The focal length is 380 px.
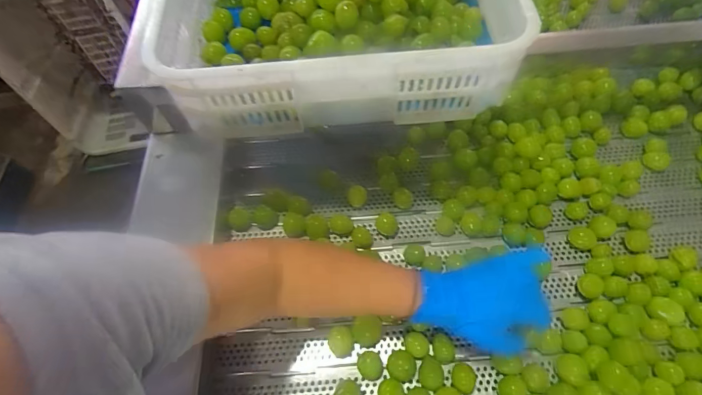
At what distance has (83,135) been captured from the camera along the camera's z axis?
1.570 m

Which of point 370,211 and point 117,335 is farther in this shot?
point 370,211

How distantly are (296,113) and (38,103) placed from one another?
1.500 meters

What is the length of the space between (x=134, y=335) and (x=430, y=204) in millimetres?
441

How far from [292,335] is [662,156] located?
0.611 m

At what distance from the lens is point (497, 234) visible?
1.784 feet

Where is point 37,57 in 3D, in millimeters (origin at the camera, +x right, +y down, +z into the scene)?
(-1296, -578, 1596)

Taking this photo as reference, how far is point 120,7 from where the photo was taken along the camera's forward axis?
1.150m

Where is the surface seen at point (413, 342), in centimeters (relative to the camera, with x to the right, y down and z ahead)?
(7.9, 18.1, 47.4)

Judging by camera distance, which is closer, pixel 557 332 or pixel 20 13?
pixel 557 332

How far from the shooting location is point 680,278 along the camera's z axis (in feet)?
1.625

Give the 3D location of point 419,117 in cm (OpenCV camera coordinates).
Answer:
(8.0, -9.5, 44.6)

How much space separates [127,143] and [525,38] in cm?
165.7

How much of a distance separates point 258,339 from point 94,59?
1.643m

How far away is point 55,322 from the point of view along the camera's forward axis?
18.6 cm

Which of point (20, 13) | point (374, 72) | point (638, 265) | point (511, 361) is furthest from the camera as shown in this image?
point (20, 13)

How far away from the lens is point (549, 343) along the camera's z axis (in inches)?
18.56

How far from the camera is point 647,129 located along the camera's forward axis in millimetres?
612

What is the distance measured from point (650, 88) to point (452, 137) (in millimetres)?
367

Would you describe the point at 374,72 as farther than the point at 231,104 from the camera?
No

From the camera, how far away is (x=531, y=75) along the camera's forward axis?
2.167 feet

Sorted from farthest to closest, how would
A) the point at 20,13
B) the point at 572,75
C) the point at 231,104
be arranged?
the point at 20,13 > the point at 572,75 > the point at 231,104

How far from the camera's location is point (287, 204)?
1.877 feet
